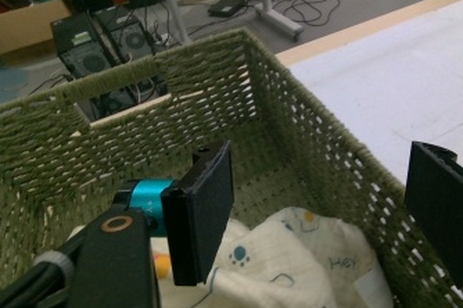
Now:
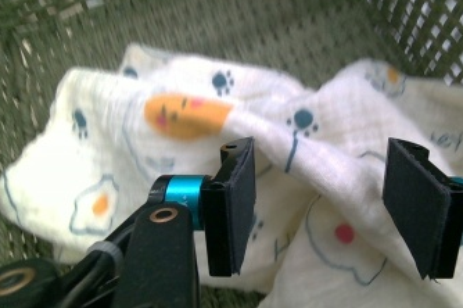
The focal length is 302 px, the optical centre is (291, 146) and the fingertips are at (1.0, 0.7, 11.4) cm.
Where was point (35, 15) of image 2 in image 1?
[62, 189]
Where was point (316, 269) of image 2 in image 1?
out of view
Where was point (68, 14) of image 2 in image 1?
[85, 185]
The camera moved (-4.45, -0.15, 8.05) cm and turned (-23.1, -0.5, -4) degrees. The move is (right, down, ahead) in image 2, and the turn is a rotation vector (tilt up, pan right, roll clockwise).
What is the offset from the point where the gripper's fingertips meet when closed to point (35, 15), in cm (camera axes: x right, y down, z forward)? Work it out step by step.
Match in image 1: (62, 189)
Lens distortion: small
Corrected for the turn = (62, 189) rotated by (23.1, 0.5, 4) degrees = (60, 48)
Disparity in y = 48 - 15 = 33 px
Pixels from centre = 48 - 146 = -98 px
Depth = (focal length × move down - pixels from centre × move ahead) / disparity = (302 × (-0.15) - (-98) × 8.05) / 33 = (-45.3 - (-788.9)) / 33 = 743.6 / 33 = 22.5 cm
Right of the camera ≈ -19.3 cm
Down from the camera ≈ -9.9 cm
From the fingertips = (right, down, depth) - fingertips = (-19.3, -9.9, 22.5) - (1.0, 0.7, 11.4) = (-20.3, -10.6, 11.1) cm
Between the fingers? no
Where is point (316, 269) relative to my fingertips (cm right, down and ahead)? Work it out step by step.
Match in image 1: out of view, so can't triangulate
Depth ≈ 12.4 cm
Right of the camera = (x - centre x) × depth / focal length = (316 - 291) × 12.4 / 302 = 1.0 cm
Down from the camera = (y - centre y) × depth / focal length = (269 - 146) × 12.4 / 302 = 5.1 cm
From the fingertips = (right, down, depth) - fingertips = (1.0, 5.1, 12.4) - (1.0, 0.7, 11.4) = (0.0, 4.4, 1.0) cm
Between the fingers? no
